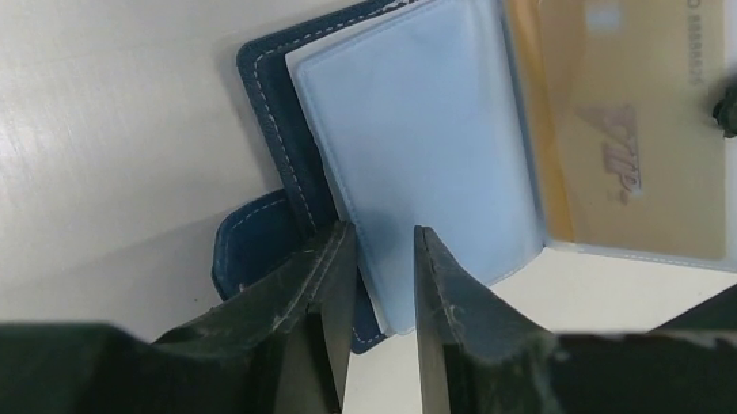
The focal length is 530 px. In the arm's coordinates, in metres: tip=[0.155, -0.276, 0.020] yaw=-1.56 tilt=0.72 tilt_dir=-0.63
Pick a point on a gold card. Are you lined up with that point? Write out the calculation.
Gold card: at (630, 65)
Spot straight below the gripper: (383, 231)
Gap right in the image ≈ 0.061 m
Gap up in the image ≈ 0.045 m
Image right, in the arm's axes = (cos(yaw), sin(yaw)) = (cos(-1.56), sin(-1.56)) = (0.011, -1.000)
Image up, in the arm's axes = (-sin(yaw), cos(yaw)) = (1.000, 0.011)
Move = gap right · image right + gap up · image up = 0.061 · (0.011, -1.000) + 0.045 · (1.000, 0.011) = (0.046, -0.061) m
Target = tip + move = (0.155, -0.276) + (0.046, -0.061) = (0.201, -0.337) m
Distance to move = √(0.046² + (-0.061)²) = 0.076 m
Lined up (within 0.02 m)? 0.076 ≥ 0.02, so no
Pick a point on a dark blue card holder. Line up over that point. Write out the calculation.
Dark blue card holder: at (268, 228)
Spot straight below the gripper: (383, 231)
Gap right in the image ≈ -0.030 m
Gap up in the image ≈ 0.005 m
Image right, in the arm's axes = (cos(yaw), sin(yaw)) = (cos(-1.56), sin(-1.56)) = (0.011, -1.000)
Image up, in the arm's axes = (-sin(yaw), cos(yaw)) = (1.000, 0.011)
Move = gap right · image right + gap up · image up = -0.030 · (0.011, -1.000) + 0.005 · (1.000, 0.011) = (0.005, 0.030) m
Target = tip + move = (0.155, -0.276) + (0.005, 0.030) = (0.160, -0.246) m
Distance to move = √(0.005² + 0.030²) = 0.030 m
Lined up to begin with (within 0.02 m)? 0.030 ≥ 0.02, so no
